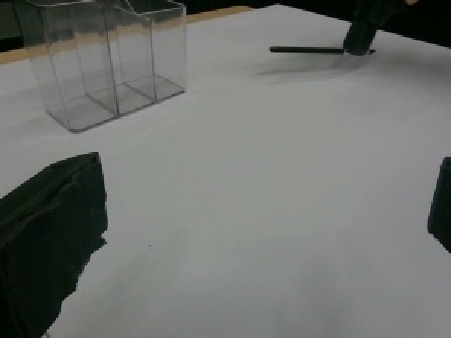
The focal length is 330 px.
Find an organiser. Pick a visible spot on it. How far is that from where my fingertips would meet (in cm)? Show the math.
Where the fingertips would meet: pixel (264, 177), depth ≈ 11.4 cm
Organiser: pixel (102, 29), depth ≈ 25.3 cm
Ahead = object depth − fingertip depth = 25.3 − 11.4 = 13.9 cm
Right of the fingertips ≈ -11.2 cm
Down from the fingertips ≈ -10.5 cm
Total distance = √(ahead² + right² + down²) = √(13.9² + (-11.2)² + (-10.5)²) = 20.7 cm
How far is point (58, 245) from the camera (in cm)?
6.8
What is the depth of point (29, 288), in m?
0.060
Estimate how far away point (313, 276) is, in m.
0.185
